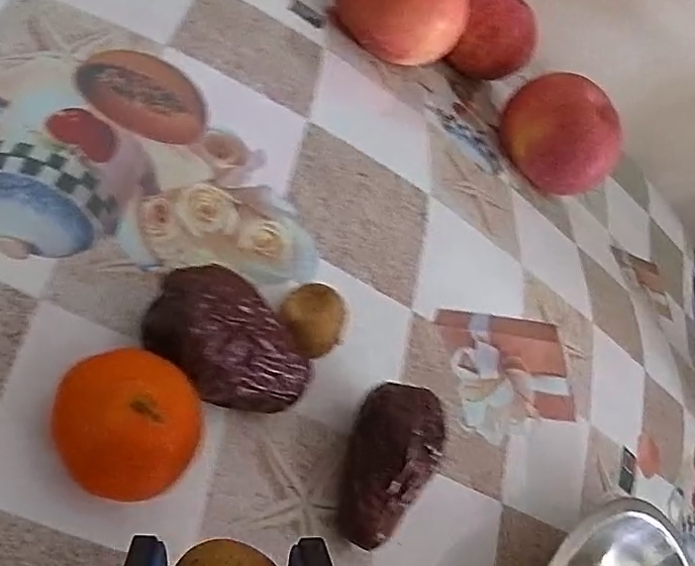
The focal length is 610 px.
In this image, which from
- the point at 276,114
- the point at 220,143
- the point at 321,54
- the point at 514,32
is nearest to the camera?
the point at 220,143

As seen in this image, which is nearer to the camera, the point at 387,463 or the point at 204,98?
the point at 387,463

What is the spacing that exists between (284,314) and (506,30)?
0.27 m

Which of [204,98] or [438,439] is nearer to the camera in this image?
[438,439]

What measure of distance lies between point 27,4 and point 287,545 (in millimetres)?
221

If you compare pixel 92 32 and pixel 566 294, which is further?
pixel 566 294

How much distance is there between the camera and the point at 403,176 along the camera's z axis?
27.7 centimetres

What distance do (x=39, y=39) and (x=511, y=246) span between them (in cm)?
24.0

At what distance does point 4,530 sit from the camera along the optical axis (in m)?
0.13

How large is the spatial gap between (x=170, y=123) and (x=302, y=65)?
0.08 metres

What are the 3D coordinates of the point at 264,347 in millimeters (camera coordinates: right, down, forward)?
(-23, 18, 169)

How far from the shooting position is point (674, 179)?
547 mm

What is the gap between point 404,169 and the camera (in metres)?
0.28

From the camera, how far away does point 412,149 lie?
0.29 m

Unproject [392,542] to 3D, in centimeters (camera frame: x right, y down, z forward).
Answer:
(1.8, 9.0, 20.0)

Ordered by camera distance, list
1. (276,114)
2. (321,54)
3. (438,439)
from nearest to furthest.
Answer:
(438,439), (276,114), (321,54)

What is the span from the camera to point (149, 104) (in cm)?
21.1

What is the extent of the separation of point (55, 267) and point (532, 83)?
30.1 cm

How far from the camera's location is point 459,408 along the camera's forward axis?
9.71 inches

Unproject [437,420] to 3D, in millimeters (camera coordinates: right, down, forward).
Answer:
(30, 44, 196)

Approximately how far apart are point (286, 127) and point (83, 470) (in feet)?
0.54

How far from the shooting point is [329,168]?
25.2 cm

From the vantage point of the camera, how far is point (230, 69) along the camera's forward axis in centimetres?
24.3
